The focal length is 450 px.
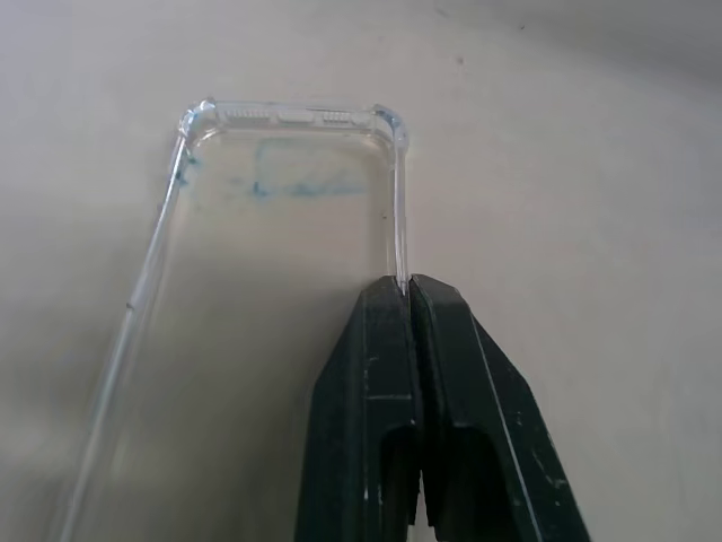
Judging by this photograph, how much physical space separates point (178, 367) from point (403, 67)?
104 millimetres

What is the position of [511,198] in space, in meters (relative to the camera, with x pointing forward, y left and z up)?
(0.113, -0.038, 0.019)

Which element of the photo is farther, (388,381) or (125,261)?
(125,261)

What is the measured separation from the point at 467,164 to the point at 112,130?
0.096 meters

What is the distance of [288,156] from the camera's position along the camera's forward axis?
11.8cm

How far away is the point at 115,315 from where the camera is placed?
9.8 centimetres

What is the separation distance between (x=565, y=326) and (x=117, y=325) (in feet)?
0.325

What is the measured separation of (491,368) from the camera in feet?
0.211

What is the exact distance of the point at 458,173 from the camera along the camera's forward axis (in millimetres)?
116

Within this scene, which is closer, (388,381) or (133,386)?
(388,381)

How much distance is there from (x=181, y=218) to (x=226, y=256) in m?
0.016

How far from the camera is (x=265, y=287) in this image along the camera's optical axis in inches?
4.12

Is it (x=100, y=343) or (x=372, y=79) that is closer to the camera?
(x=100, y=343)

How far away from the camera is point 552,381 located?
9.3 cm

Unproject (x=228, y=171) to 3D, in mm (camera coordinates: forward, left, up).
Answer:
(116, 35, 26)

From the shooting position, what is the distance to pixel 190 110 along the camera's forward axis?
122 millimetres

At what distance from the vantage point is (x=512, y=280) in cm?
10.3
